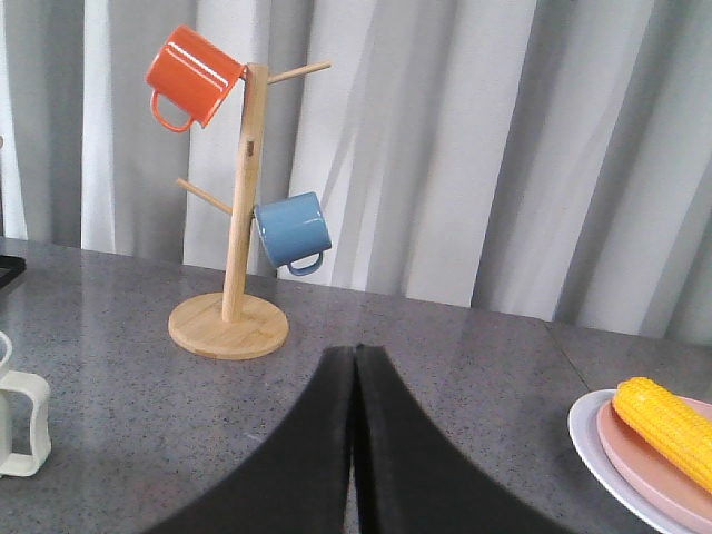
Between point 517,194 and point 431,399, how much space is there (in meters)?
0.319

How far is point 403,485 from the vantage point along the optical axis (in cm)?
6.6

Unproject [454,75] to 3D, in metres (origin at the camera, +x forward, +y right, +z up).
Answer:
(0.663, 0.115, 0.219)

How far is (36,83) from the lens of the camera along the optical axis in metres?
0.677

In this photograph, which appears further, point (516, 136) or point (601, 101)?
point (516, 136)

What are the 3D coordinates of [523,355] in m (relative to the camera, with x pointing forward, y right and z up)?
(0.678, 0.203, -0.124)

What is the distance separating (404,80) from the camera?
2.194 ft

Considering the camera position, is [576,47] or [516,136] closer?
[576,47]

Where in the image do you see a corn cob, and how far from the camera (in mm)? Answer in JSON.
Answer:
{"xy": [668, 417], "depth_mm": 480}

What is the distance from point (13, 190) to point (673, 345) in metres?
0.920

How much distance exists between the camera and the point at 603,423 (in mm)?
507

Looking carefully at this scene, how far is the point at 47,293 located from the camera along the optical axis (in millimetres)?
623

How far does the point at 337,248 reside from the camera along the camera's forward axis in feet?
2.430

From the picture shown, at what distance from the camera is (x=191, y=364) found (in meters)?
0.547

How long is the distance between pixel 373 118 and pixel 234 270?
0.255 metres

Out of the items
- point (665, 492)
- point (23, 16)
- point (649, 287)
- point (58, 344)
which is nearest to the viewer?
point (665, 492)

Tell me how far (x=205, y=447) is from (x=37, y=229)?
1.552 ft

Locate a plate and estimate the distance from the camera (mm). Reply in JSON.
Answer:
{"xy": [612, 451], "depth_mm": 473}

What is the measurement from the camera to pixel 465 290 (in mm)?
770
